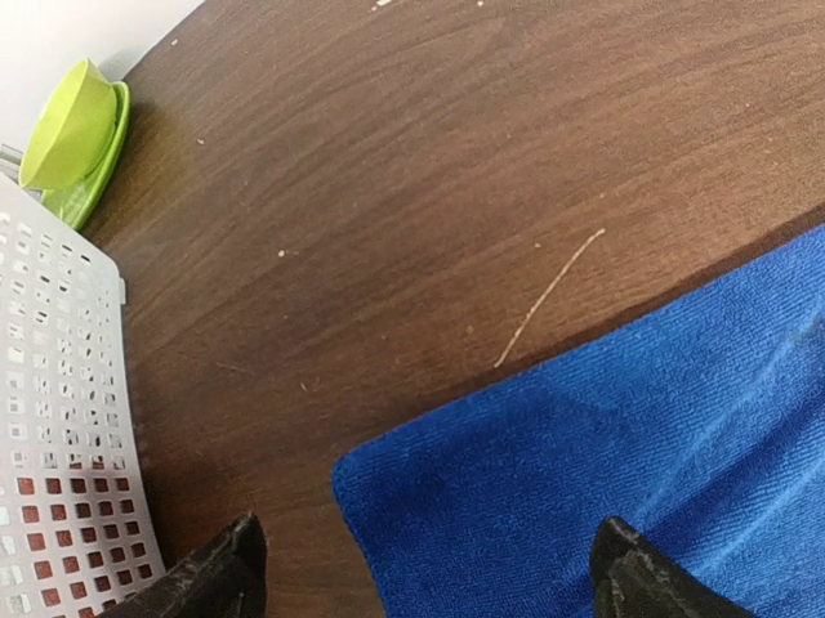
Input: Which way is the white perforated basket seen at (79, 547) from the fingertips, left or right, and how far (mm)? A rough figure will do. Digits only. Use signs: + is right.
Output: -137
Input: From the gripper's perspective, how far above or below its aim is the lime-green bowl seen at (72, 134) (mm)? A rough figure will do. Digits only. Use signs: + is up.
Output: 117
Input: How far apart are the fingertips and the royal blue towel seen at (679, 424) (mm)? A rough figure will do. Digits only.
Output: 75
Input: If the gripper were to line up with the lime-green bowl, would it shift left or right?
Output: left
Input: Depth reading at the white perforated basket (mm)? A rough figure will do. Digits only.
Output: 118
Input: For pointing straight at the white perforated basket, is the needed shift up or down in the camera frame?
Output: down
